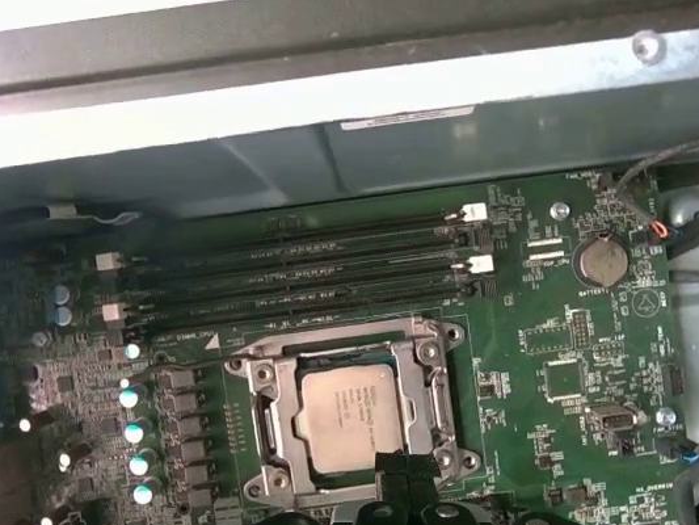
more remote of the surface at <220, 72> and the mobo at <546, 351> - the mobo at <546, 351>
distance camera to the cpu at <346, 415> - 21.8 cm
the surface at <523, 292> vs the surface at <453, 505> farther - the surface at <523, 292>
